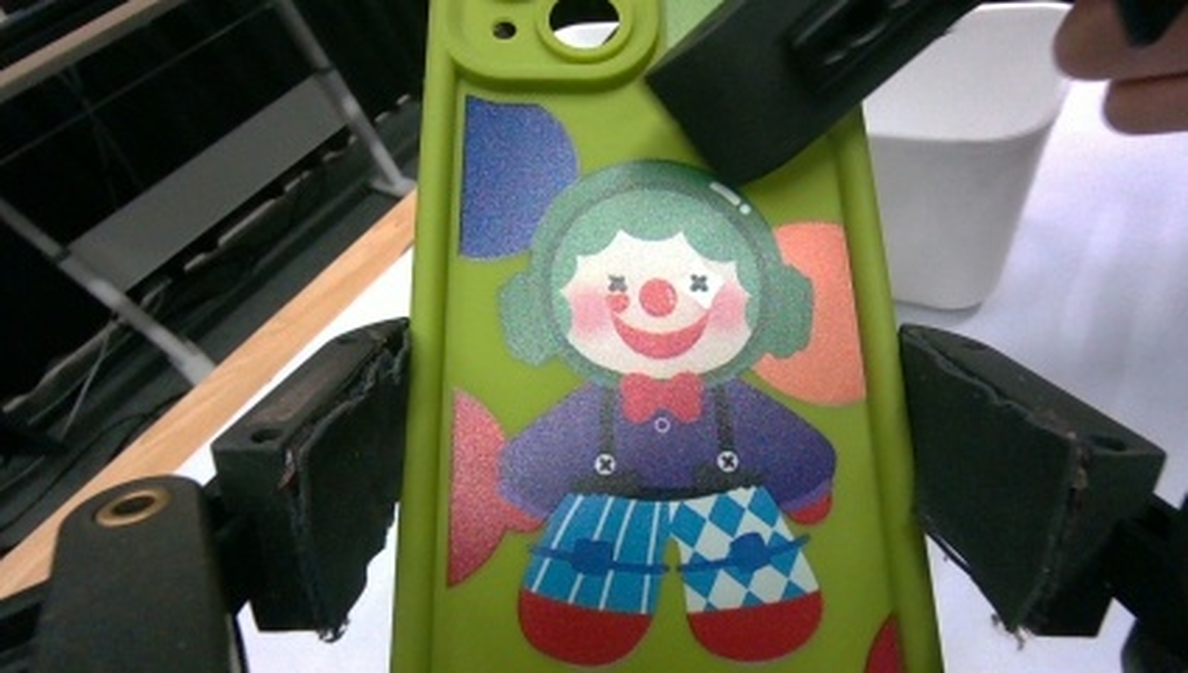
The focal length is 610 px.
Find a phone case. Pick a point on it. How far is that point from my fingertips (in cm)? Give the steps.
Where the fingertips would meet: pixel (646, 377), depth ≈ 11.4 cm
Phone case: pixel (657, 525), depth ≈ 8.0 cm
Forward = object depth − fingertip depth = 8.0 − 11.4 = -3.4 cm
Right of the fingertips ≈ -0.1 cm
Down from the fingertips ≈ 1.7 cm
Distance = √(forward² + right² + down²) = √((-3.4)² + (-0.1)² + 1.7²) = 3.8 cm
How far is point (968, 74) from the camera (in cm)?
27.5
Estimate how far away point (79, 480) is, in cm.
142.2
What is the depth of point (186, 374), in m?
1.532
